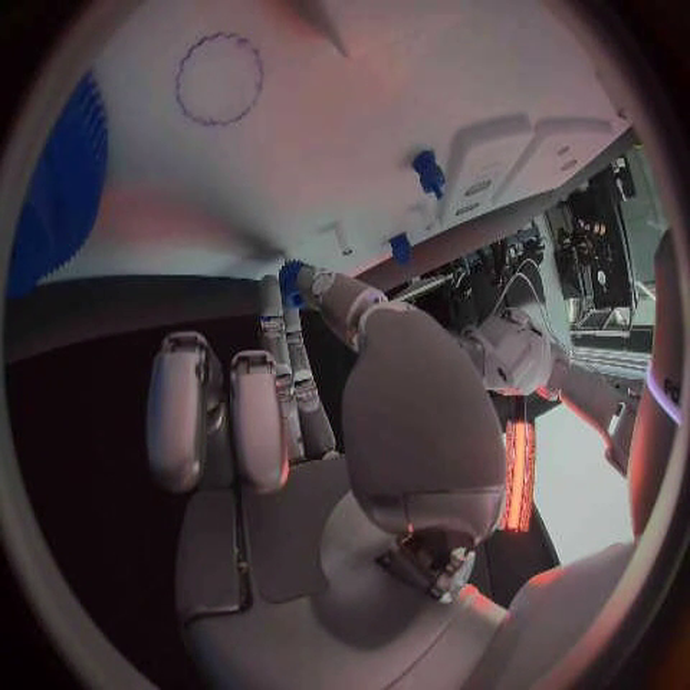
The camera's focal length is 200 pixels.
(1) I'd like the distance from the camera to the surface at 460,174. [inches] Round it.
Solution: About 4 inches.
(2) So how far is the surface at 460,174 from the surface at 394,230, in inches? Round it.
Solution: I'd say 3 inches.
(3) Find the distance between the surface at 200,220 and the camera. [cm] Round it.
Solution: I'd estimate 7 centimetres.
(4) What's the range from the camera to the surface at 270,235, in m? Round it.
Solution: I'd estimate 0.11 metres.
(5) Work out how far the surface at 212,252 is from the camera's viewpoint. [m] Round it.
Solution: Estimated at 0.09 metres.
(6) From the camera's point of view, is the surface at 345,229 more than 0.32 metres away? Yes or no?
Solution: no
